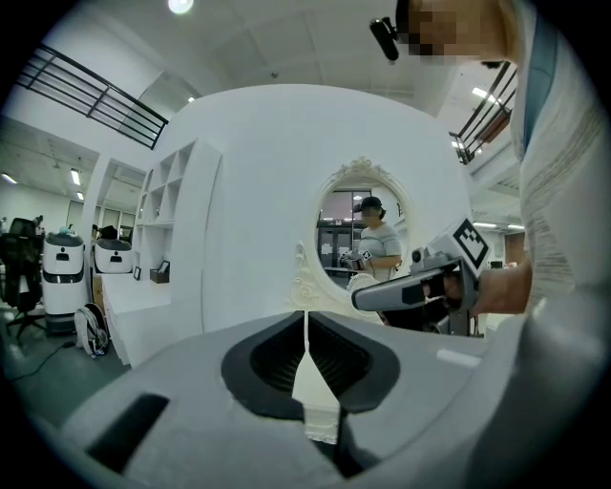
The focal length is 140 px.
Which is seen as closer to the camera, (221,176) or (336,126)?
(336,126)

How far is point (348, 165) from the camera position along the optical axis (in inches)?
25.71

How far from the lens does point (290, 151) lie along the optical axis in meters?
0.801

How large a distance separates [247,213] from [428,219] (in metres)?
0.990

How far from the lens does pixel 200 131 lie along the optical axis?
1177 millimetres

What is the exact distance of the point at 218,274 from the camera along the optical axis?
860 mm

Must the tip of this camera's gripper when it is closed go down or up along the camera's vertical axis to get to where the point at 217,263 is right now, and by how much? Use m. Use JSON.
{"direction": "down", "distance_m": 0.096}

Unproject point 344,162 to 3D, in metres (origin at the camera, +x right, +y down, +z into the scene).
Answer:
(0.205, -0.418, 0.703)

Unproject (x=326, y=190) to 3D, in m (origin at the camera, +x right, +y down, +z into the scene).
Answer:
(0.099, -0.249, 0.684)

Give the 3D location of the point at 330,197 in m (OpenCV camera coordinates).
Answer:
(0.127, -0.223, 0.713)

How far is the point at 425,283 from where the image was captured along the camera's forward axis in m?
0.116

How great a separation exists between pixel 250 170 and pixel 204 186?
0.372 metres

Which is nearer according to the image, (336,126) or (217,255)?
(336,126)

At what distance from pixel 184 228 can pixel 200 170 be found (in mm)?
431

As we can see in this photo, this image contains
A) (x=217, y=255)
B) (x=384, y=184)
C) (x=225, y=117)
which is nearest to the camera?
(x=384, y=184)

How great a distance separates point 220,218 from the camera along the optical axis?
902 millimetres

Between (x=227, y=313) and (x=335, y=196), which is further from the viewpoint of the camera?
(x=227, y=313)

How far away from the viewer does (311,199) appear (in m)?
0.731

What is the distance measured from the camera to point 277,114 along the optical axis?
0.880 meters

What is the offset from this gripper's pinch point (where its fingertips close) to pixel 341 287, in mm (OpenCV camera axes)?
(156, 165, 528)

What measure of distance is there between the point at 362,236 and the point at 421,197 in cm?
37.2

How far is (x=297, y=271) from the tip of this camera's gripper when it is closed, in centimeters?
58.8

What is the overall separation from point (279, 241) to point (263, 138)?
2.496ft

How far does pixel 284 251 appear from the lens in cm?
74.3

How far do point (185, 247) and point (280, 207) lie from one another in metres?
0.677

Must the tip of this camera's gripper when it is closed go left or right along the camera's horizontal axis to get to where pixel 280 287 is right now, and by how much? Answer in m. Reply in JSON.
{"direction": "left", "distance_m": 0.143}

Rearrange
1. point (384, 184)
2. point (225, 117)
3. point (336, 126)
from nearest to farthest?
point (384, 184) → point (336, 126) → point (225, 117)
